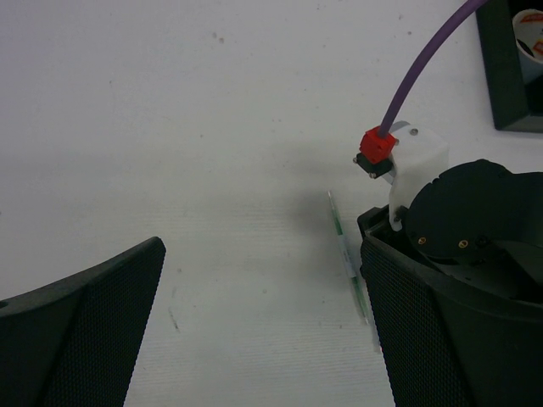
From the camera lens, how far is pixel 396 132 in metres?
0.243

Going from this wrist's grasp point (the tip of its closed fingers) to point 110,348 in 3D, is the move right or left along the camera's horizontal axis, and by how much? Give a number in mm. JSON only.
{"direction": "left", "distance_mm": 44}

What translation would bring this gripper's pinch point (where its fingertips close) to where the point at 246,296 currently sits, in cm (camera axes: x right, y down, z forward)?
(-2.4, 7.0, 19.8)

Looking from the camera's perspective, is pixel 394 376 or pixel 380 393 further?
pixel 380 393

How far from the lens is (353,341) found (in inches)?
13.82

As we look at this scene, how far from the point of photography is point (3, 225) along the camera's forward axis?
329 mm

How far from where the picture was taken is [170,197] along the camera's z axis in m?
0.358

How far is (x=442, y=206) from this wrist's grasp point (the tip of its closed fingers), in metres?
0.096

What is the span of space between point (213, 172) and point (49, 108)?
0.193m

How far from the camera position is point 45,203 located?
33.9 centimetres

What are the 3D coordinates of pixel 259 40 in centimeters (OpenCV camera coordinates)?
(-2.2, -21.0, 41.6)

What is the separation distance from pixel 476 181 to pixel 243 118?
0.934ft

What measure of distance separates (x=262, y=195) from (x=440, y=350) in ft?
0.990

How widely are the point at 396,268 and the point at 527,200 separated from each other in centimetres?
7.3

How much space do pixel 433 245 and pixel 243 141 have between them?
26.9 centimetres

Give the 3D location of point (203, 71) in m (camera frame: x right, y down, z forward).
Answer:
(-0.089, -0.162, 0.396)

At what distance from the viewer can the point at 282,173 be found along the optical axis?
15.01 inches

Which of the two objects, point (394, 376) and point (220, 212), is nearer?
point (394, 376)

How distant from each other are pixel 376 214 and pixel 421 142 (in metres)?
0.065

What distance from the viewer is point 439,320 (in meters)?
0.080

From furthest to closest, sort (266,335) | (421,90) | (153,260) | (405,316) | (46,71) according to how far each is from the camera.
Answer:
(421,90)
(46,71)
(266,335)
(153,260)
(405,316)

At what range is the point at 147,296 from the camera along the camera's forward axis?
13.2cm

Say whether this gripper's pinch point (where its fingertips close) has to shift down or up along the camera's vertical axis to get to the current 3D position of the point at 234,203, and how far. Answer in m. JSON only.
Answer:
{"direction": "up", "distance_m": 0.027}

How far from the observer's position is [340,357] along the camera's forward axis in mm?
346

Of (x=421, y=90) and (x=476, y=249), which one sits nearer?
(x=476, y=249)

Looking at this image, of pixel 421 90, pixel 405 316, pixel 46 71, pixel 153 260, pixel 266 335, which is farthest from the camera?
pixel 421 90

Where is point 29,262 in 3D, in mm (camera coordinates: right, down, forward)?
(-246, 56, 325)
